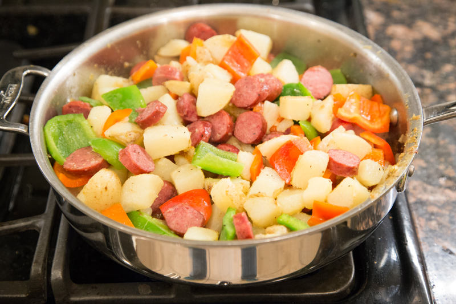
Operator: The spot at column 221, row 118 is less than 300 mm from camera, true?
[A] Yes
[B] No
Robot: B
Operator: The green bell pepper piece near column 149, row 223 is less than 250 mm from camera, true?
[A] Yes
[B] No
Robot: B
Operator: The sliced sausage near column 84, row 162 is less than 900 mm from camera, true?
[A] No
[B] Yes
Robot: B
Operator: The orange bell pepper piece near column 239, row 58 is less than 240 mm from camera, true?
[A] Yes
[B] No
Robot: B
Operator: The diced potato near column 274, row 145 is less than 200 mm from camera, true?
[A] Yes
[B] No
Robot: B
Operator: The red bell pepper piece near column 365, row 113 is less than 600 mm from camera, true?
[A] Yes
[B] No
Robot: A
